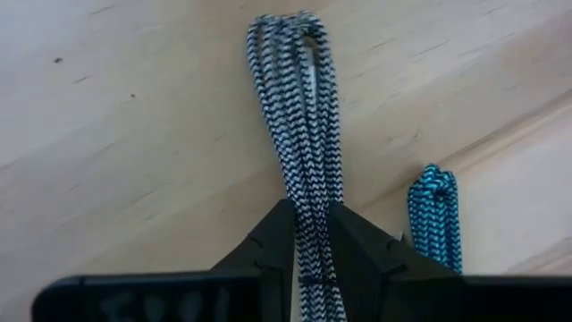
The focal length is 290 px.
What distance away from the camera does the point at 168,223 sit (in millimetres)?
105

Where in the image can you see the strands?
(310, 191)

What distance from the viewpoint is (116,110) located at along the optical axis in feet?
0.32

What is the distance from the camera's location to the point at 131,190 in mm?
102

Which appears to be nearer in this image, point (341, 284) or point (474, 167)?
point (341, 284)

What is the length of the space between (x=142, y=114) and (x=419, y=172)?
105 millimetres

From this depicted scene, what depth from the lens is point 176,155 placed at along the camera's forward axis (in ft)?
0.34

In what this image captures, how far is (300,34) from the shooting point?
0.10 meters

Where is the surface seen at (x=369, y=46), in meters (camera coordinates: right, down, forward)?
(0.030, -0.043, 0.106)

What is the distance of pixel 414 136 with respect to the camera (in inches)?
4.38

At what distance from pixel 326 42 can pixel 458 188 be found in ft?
0.25

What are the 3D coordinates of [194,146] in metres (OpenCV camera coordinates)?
(-0.033, -0.006, 0.103)

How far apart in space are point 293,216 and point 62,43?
0.10 metres

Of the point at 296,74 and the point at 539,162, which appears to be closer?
the point at 296,74

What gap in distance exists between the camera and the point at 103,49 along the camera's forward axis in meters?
0.10

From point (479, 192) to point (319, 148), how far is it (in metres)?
0.07

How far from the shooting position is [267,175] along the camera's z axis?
0.11 metres
